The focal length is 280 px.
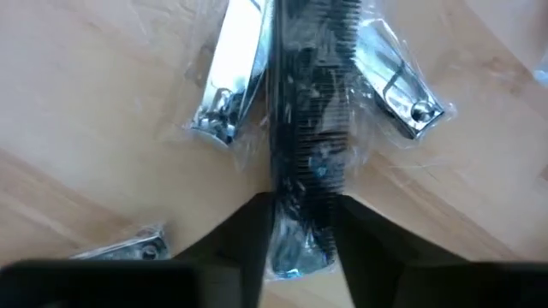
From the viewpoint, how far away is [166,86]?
0.088 m

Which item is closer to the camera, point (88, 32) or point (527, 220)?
point (88, 32)

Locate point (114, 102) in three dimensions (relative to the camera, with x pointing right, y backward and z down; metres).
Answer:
(-0.050, -0.086, -0.017)

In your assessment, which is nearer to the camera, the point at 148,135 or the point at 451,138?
the point at 148,135

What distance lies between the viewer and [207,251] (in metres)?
0.061

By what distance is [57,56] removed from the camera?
0.081m

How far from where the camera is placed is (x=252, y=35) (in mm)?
81

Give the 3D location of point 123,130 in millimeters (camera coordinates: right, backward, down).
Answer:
(-48, -88, -8)

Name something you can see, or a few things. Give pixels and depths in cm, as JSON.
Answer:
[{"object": "packet", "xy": [300, 128], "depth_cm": 8.8}]

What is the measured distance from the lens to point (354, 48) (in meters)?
0.086

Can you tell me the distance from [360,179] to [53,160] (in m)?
0.105

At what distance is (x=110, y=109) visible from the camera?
0.283 feet

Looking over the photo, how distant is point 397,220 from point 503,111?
6.5 centimetres

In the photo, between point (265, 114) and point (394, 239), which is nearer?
point (394, 239)

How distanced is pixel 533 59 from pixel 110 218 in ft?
0.576

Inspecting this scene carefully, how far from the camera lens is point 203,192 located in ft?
0.319

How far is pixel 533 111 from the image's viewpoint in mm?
120

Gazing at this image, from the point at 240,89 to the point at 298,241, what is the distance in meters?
0.055
